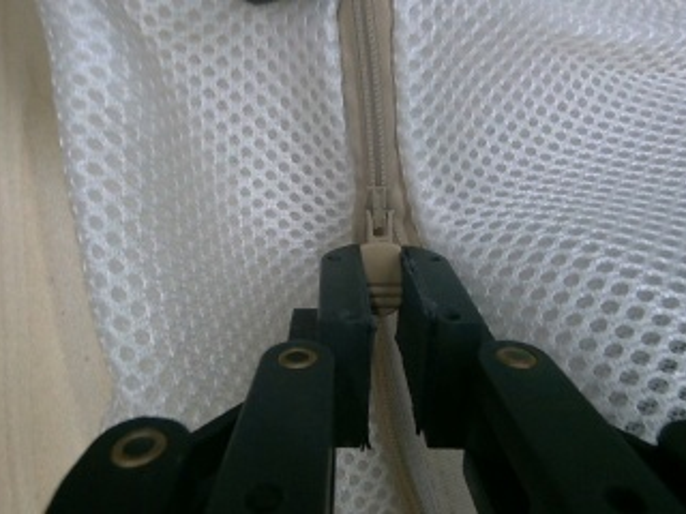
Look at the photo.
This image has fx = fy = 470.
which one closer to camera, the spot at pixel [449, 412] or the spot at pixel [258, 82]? spot at pixel [449, 412]
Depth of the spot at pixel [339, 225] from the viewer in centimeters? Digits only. 10.2
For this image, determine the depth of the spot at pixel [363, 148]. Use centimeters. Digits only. 10.3
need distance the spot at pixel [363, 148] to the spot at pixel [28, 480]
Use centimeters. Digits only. 10.8
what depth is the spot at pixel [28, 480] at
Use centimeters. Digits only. 10.6
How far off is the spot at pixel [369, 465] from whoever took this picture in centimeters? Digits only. 9.4
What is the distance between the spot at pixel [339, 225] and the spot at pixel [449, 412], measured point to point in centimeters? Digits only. 4.6
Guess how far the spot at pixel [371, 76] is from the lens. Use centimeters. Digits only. 10.3
